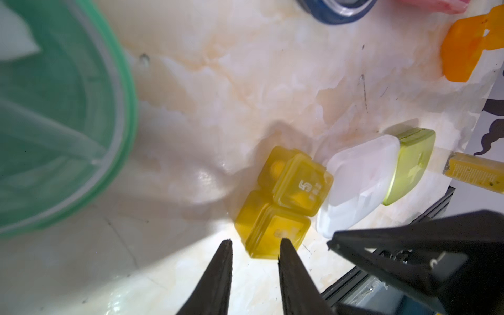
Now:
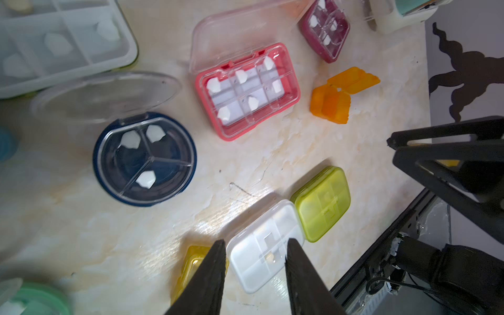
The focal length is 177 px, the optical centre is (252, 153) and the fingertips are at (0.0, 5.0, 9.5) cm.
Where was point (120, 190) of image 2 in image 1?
out of view
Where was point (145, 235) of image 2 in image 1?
[263, 70]
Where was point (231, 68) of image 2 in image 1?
out of view
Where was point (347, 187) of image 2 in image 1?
[428, 159]
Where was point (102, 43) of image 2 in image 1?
out of view
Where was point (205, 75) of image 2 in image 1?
out of view
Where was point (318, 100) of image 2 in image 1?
[457, 37]
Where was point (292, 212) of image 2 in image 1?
[397, 154]
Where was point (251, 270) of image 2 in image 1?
[339, 209]
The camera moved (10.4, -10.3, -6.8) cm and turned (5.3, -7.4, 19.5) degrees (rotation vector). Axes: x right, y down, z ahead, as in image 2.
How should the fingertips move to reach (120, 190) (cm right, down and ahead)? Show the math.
In image 1: out of view, so can't triangulate
Estimated depth ~ 13.7 cm
Right of the camera ~ -10.3 cm
Down from the camera ~ 2.7 cm
Offset = (right, down, depth) - fingertips = (-10.3, 2.7, 13.7) - (0.0, 5.0, 9.5) = (-10.3, -2.3, 4.2) cm
Would closing now pinch that exact spot? no
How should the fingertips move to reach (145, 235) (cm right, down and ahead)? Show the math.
In image 1: (263, 70)
Lens distortion: small
Corrected for the turn = (263, 70) rotated by (-5.3, 7.4, -19.5) degrees = (260, 86)
Shift in y = 86 - 235 = -149 px
Pixels from centre = 86 - 153 = -67 px
Depth = (focal length * move down - pixels from centre * move ahead) / shift = (177 * (-10.3) - (-67) * (-6.8)) / (-149) = (-1823.1 - 455.6) / (-149) = -2278.7 / (-149) = 15.3 cm
Right of the camera ~ -9.4 cm
Down from the camera ~ 6.7 cm
Offset = (right, down, depth) - fingertips = (-9.4, 6.7, 15.3) - (0.0, 5.0, 9.5) = (-9.4, 1.7, 5.8) cm
Would closing now pinch that exact spot? no
